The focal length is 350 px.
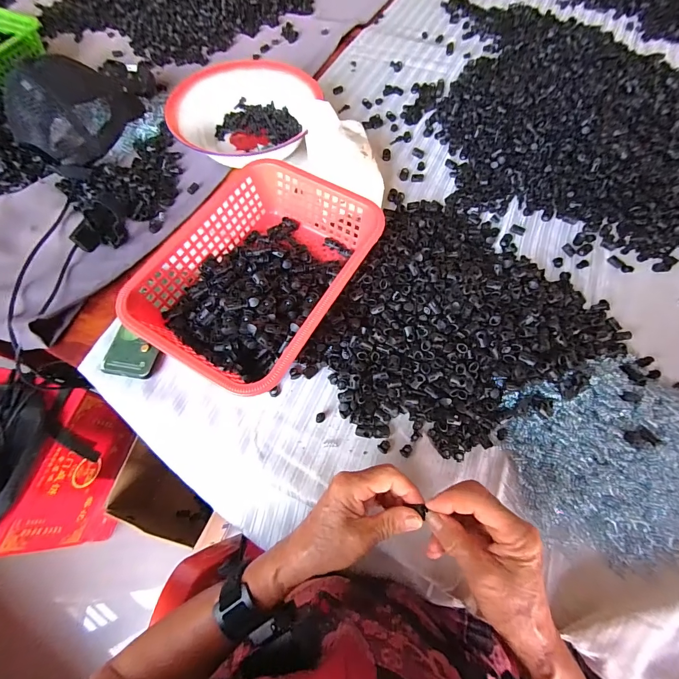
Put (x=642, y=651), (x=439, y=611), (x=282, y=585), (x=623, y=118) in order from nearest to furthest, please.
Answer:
1. (x=282, y=585)
2. (x=642, y=651)
3. (x=439, y=611)
4. (x=623, y=118)

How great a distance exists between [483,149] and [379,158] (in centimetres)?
17.1

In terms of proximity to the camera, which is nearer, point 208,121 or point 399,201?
point 399,201

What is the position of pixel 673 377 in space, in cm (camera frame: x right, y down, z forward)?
(40.4, 4.6, 42.0)

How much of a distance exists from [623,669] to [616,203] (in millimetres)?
558

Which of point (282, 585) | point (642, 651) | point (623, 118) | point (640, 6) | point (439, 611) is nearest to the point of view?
point (282, 585)

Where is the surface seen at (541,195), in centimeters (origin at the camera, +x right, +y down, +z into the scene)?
(30.7, -21.9, 52.7)

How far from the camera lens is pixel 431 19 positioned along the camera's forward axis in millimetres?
777

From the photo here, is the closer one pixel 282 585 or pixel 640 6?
pixel 282 585

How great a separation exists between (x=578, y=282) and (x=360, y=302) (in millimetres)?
306

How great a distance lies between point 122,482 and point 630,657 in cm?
81.8

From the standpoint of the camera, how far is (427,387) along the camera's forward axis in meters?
0.413

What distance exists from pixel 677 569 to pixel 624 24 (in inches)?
39.80

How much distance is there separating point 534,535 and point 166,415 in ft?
1.316

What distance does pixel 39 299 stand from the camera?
0.495 meters

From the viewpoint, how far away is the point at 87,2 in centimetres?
80.0

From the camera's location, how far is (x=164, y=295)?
0.444m

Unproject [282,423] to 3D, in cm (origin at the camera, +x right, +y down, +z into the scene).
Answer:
(-6.8, 10.2, 41.8)

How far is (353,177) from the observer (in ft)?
1.697

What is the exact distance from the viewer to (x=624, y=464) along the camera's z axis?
1.198 ft

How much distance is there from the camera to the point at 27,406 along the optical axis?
25.00 inches

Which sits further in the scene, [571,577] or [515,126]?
[515,126]

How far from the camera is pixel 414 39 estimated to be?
743 millimetres
